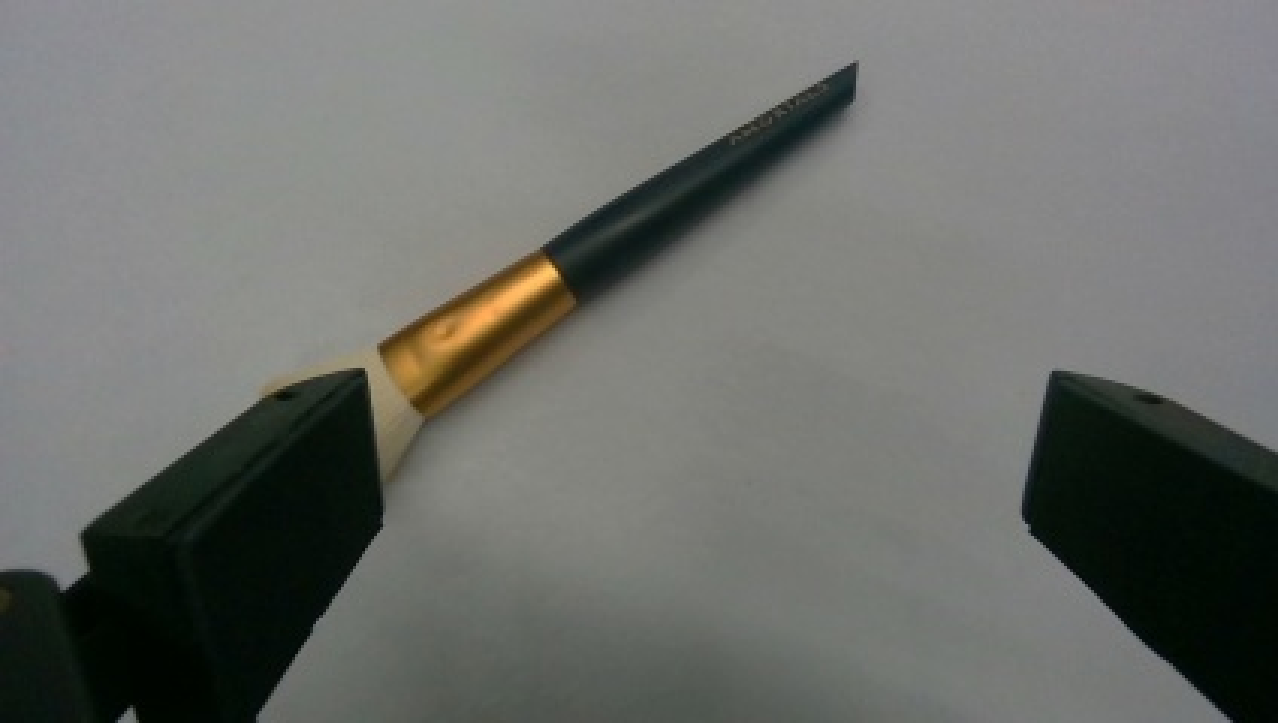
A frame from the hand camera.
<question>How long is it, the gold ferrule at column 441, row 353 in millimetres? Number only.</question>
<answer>46</answer>
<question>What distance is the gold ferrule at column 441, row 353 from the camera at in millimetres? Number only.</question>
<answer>154</answer>
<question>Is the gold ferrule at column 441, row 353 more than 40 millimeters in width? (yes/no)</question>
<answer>no</answer>
